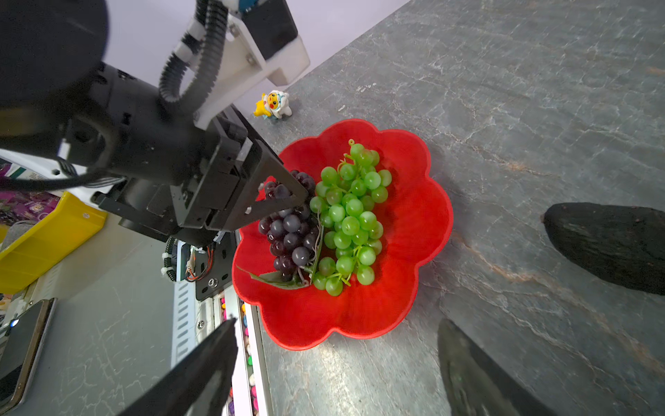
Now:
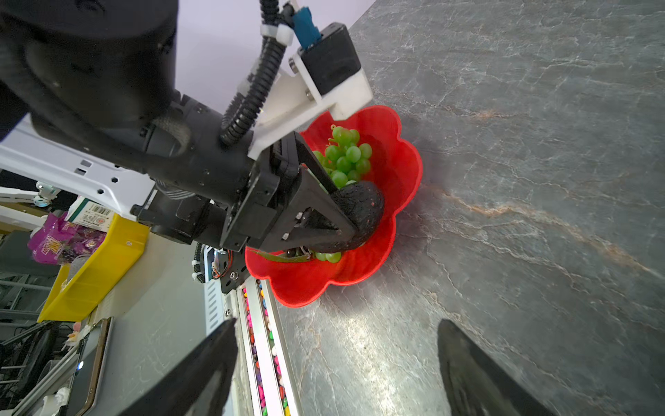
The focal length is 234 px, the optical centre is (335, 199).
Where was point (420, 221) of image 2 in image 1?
[435, 268]
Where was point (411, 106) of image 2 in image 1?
[435, 135]
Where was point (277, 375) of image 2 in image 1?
[253, 410]
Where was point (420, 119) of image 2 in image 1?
[443, 152]
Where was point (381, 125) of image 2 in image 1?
[407, 154]
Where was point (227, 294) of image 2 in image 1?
[201, 302]
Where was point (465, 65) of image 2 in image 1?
[497, 104]
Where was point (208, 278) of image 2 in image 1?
[180, 277]
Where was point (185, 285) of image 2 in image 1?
[151, 279]
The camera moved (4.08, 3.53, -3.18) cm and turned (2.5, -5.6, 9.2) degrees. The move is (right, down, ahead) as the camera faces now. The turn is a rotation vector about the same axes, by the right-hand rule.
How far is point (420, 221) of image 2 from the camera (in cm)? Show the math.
In image 1: (435, 268)
Lens distortion: small
With the camera's turn undone = (435, 268) rotated by (-2.5, 5.6, -9.2) degrees = (476, 263)
Parallax in x = 476 - 420 = 56 px
Pixels from centre = 476 - 335 = 141 px
Depth = (focal length · move right - pixels from centre · move ahead) / parallax = (234 · 4.08 - 141 · (-3.18)) / 56 = (954.72 - (-448.38)) / 56 = 1403.1 / 56 = 25.1 cm
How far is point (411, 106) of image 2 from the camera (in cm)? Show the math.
In image 1: (435, 135)
Lens distortion: small
With the camera's turn undone = (435, 135) rotated by (-2.5, 5.6, -9.2) degrees = (450, 126)
Parallax in x = 450 - 411 = 39 px
Pixels from centre = 450 - 335 = 115 px
Depth = (focal length · move right - pixels from centre · move ahead) / parallax = (234 · 4.08 - 115 · (-3.18)) / 39 = (954.72 - (-365.7)) / 39 = 1320.42 / 39 = 33.9 cm
